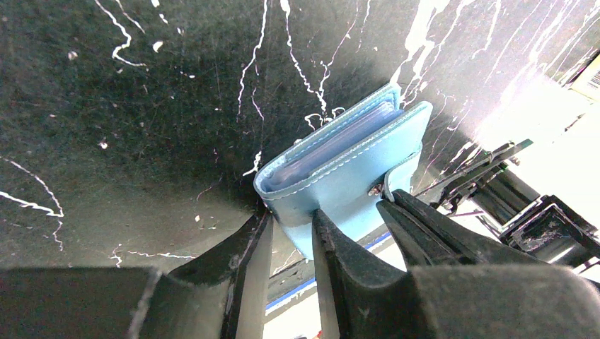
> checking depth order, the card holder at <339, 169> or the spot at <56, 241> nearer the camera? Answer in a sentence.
Weighing the card holder at <339, 169> against the spot at <56, 241> for camera distance, the nearer is the spot at <56, 241>.
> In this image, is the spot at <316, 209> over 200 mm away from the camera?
no
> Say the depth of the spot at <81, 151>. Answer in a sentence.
From the viewpoint of this photo, the spot at <81, 151> is 75 mm away.
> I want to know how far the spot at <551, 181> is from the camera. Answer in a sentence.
Along the camera's viewing axis, the spot at <551, 181> is 598 mm out.
